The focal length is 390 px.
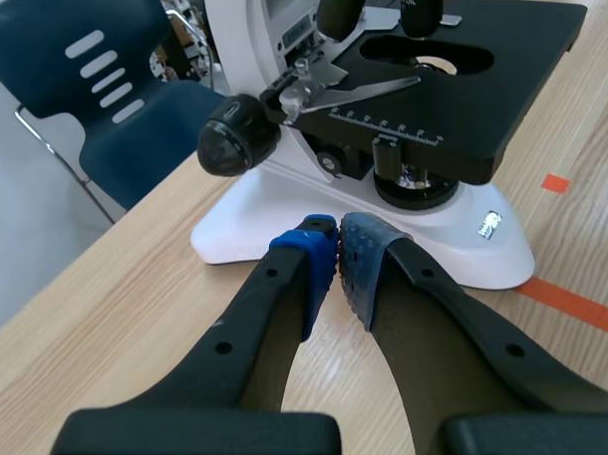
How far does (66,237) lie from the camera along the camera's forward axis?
1115mm

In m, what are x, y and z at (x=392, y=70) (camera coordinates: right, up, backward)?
(0.050, 0.089, -0.222)

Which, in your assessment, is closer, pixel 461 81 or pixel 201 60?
pixel 461 81

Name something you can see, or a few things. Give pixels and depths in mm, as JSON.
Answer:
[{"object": "stage clip", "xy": [365, 93], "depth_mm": 212}]

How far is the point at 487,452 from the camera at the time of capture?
0.043 meters

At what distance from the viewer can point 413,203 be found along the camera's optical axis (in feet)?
0.928

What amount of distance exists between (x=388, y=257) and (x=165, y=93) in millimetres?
1257

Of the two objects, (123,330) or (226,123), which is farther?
(123,330)

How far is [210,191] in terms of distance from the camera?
0.460m

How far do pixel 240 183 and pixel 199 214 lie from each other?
3.76 inches

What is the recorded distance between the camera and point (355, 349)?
12.18 inches

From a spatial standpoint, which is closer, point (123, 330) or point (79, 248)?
point (123, 330)

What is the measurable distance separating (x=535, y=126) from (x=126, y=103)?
1.114m

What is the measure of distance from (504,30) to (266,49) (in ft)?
0.470

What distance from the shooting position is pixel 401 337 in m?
0.101

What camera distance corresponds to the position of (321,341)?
32.0 centimetres

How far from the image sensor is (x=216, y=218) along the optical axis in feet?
1.177

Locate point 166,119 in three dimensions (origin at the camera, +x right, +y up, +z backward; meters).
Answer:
(-0.409, 0.321, -1.171)
